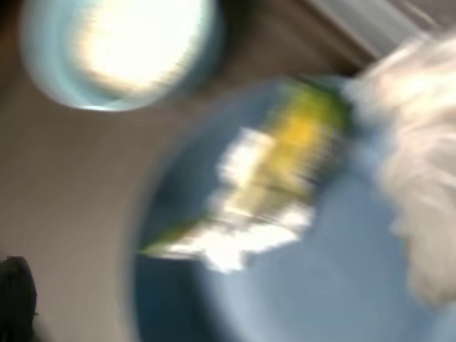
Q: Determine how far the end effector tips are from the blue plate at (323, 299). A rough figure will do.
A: 17 centimetres
